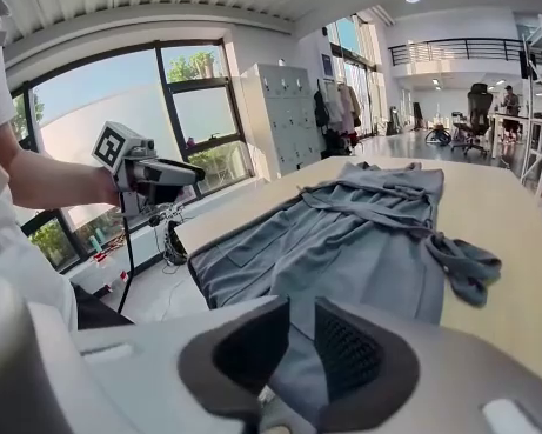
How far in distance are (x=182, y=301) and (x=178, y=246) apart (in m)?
0.76

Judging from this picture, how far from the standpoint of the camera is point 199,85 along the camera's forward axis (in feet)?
6.64

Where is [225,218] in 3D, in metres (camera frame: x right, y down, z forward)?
(-0.152, 0.004, 0.588)

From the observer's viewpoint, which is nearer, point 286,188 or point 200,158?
point 286,188

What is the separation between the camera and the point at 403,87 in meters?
4.54

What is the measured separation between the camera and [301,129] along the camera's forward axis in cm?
232.5

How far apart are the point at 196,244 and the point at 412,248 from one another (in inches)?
19.67

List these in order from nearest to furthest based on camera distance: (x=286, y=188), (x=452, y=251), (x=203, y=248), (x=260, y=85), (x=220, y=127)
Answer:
(x=452, y=251)
(x=203, y=248)
(x=286, y=188)
(x=260, y=85)
(x=220, y=127)

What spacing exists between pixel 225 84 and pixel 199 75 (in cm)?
38.4

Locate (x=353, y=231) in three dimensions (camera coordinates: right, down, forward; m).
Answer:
(0.158, 0.028, 0.317)

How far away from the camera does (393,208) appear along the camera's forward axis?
0.34 meters

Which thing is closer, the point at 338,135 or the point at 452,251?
the point at 452,251

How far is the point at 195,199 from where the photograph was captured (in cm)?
237.8

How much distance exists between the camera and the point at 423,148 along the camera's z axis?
8.739 ft

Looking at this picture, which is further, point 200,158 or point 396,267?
point 200,158

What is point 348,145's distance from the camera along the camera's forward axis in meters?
3.24

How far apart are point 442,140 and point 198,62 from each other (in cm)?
506.3

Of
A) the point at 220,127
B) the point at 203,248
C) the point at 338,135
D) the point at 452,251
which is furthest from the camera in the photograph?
the point at 338,135

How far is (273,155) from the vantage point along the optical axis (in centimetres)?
224.4

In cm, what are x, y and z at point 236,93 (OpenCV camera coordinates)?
(-54.1, -176.1, 224.7)

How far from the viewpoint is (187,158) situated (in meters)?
2.20

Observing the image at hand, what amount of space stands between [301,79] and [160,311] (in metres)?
3.15

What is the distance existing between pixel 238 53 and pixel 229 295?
2892 millimetres
